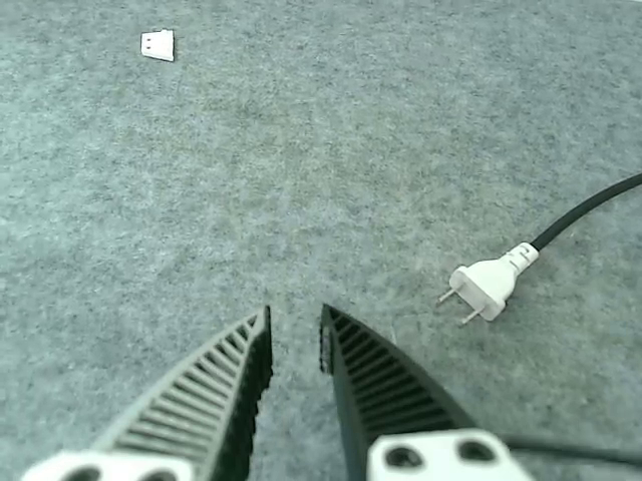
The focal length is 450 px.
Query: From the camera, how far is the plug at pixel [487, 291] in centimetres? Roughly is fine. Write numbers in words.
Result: eighteen centimetres
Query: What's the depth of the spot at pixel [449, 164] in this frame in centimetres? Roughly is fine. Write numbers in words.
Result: twenty-four centimetres
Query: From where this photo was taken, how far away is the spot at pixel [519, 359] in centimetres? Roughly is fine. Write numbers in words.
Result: eighteen centimetres
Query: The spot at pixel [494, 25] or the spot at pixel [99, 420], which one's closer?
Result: the spot at pixel [99, 420]
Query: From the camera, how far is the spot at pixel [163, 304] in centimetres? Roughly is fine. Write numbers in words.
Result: twenty centimetres
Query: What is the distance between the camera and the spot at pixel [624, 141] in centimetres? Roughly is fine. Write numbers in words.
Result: twenty-five centimetres
